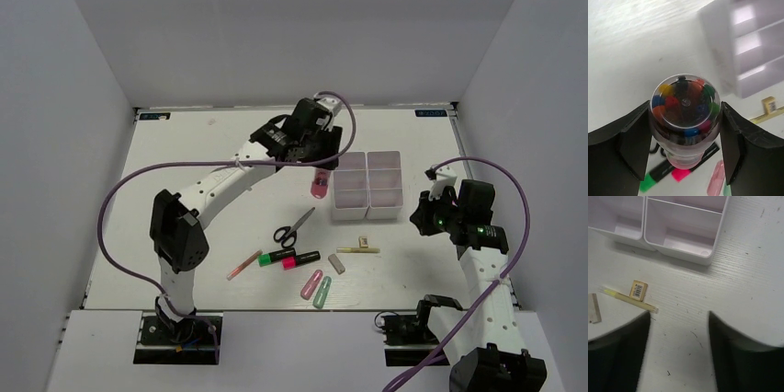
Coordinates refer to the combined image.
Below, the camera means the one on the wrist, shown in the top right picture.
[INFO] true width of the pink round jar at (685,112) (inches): 2
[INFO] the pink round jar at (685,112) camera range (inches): 4
